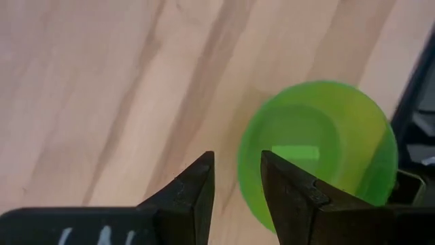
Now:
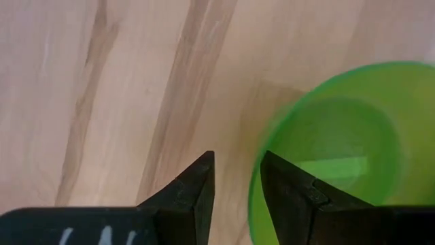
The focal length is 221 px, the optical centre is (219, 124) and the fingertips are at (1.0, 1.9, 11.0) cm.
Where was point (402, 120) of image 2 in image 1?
[340, 122]
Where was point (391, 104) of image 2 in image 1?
[334, 111]
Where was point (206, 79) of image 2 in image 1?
[214, 85]
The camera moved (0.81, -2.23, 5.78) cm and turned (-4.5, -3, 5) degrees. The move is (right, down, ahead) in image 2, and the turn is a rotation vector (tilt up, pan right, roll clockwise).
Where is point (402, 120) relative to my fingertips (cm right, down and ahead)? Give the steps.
Match in image 1: (340, 122)
Lens distortion: small
Without the rotation = (340, 122) rotated by (4.5, 3, -5) degrees = (355, 93)
Shift in x = 355 - 402 = -47 px
Pixels from centre = 355 - 219 = 136 px
Depth = (focal length · move right - pixels from centre · move ahead) / shift = (221 · 0.81 - 136 · 5.78) / (-47) = (179.01 - 786.08) / (-47) = -607.07 / (-47) = 12.9 cm
Right of the camera = (x - centre x) · depth / focal length = (402 - 219) · 12.9 / 221 = 10.7 cm
Down from the camera = (y - centre y) · depth / focal length = (120 - 124) · 12.9 / 221 = -0.2 cm
From the fingertips = (right, down, depth) - fingertips = (10.7, -0.2, 12.9) - (1.0, 1.9, 11.0) = (9.7, -2.1, 1.9) cm
Is that point where the fingertips would close? no
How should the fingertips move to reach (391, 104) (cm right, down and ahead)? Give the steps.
Match in image 1: (334, 111)
Lens distortion: small
Without the rotation = (334, 111) rotated by (4.5, 3, -5) degrees = (348, 82)
Shift in x = 348 - 391 = -43 px
Pixels from centre = 348 - 219 = 129 px
Depth = (focal length · move right - pixels from centre · move ahead) / shift = (221 · 0.81 - 129 · 5.78) / (-43) = (179.01 - 745.62) / (-43) = -566.61 / (-43) = 13.2 cm
Right of the camera ≈ 10.5 cm
Down from the camera ≈ -1.2 cm
From the fingertips = (right, down, depth) - fingertips = (10.5, -1.2, 13.2) - (1.0, 1.9, 11.0) = (9.5, -3.1, 2.2) cm
Is that point where the fingertips would close? no
